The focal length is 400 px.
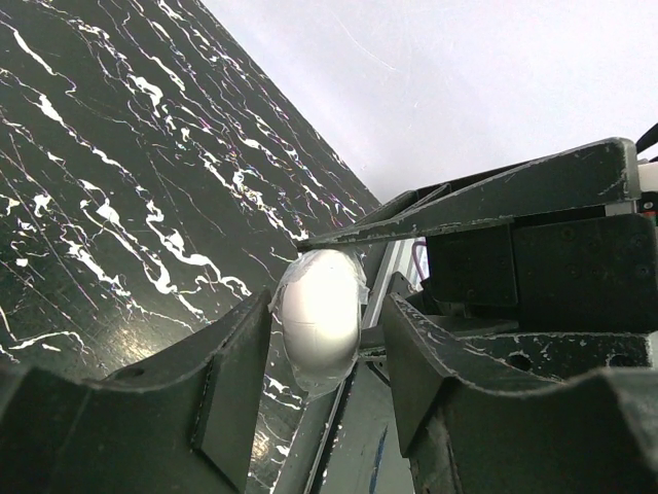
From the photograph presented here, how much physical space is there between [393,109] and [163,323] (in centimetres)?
54.5

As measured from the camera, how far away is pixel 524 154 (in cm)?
69.1

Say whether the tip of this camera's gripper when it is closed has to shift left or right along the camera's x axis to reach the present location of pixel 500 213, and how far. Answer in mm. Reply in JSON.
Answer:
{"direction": "right", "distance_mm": 65}

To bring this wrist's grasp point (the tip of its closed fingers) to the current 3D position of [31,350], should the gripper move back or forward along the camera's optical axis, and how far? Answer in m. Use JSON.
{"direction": "forward", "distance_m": 0.107}

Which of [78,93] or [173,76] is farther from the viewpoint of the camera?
[173,76]

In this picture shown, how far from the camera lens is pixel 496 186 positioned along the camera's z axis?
149 millimetres

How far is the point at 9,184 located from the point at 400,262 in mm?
522

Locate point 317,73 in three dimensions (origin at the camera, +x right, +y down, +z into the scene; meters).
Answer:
(-0.023, -0.312, 0.704)

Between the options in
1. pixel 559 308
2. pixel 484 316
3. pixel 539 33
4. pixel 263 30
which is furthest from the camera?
pixel 263 30

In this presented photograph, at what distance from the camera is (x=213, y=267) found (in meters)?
0.39

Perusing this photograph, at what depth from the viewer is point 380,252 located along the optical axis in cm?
65.7

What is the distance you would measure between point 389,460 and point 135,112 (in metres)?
0.46

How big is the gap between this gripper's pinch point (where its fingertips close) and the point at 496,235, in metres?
0.08

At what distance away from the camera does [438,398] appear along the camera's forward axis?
78 mm

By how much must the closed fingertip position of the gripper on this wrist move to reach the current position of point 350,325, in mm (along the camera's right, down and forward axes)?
(8, 4, -25)

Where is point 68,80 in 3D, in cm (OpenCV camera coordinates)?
(-25.1, -16.3, 38.0)

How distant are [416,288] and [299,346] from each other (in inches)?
22.31

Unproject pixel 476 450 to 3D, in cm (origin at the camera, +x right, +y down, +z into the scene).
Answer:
(2.2, 3.0, 6.0)

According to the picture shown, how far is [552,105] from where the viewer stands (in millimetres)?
638

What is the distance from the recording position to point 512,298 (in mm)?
166

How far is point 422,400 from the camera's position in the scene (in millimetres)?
90

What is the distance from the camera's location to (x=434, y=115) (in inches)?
27.23

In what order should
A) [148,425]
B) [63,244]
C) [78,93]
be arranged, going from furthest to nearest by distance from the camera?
[78,93], [63,244], [148,425]

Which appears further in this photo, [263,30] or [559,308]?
[263,30]

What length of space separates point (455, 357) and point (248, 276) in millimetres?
353

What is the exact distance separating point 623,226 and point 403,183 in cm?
65.0

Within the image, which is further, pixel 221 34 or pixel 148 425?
pixel 221 34
